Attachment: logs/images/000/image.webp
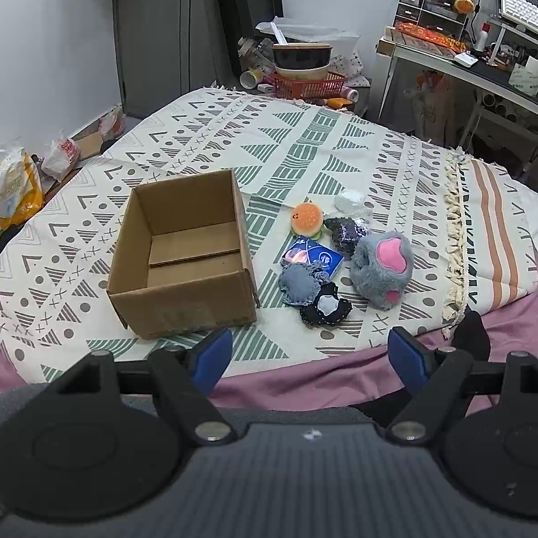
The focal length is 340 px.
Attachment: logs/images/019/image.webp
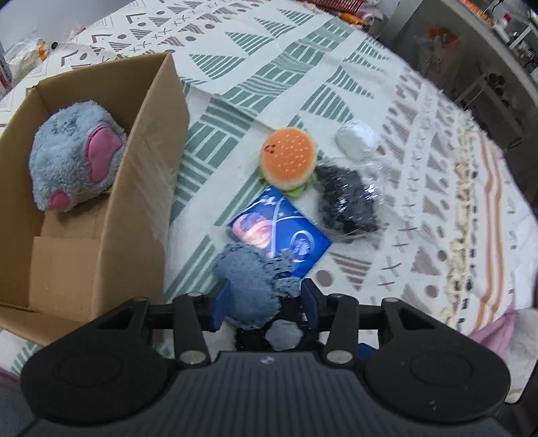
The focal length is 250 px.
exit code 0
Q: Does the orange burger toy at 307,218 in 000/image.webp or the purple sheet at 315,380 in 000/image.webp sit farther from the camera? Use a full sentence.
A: Given the orange burger toy at 307,218 in 000/image.webp and the purple sheet at 315,380 in 000/image.webp, the farther one from the lens is the orange burger toy.
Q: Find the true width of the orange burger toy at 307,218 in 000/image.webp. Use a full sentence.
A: The width of the orange burger toy at 307,218 in 000/image.webp is 0.050 m.
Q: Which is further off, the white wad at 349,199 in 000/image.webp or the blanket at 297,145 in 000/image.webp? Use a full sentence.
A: Comparing the blanket at 297,145 in 000/image.webp and the white wad at 349,199 in 000/image.webp, the more distant object is the blanket.
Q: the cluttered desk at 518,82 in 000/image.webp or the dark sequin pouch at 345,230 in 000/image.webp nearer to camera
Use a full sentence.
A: From the camera's viewpoint, the closer of the cluttered desk at 518,82 in 000/image.webp and the dark sequin pouch at 345,230 in 000/image.webp is the dark sequin pouch.
